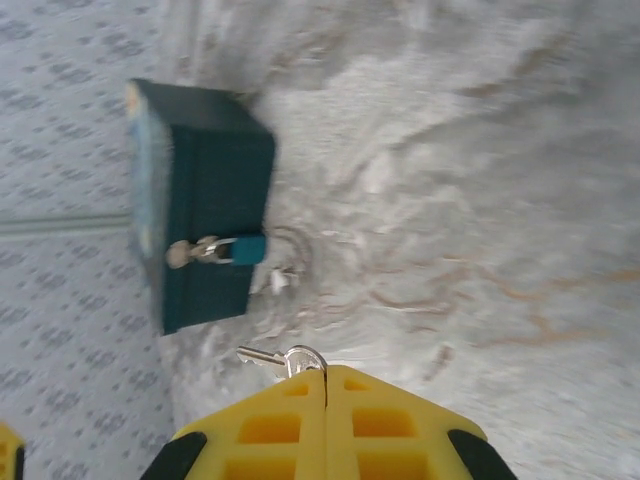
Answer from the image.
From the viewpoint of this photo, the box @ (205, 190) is 10.1 inches away.
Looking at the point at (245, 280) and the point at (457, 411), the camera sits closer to the point at (457, 411).
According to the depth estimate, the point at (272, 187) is 11.2 inches from the camera.
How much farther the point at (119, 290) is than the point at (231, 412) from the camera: 29.0 inches.
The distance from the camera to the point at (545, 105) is 4.9 inches.
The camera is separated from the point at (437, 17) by 6.0 inches.
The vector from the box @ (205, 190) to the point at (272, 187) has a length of 2.0 inches.
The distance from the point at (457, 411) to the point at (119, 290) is 31.6 inches.
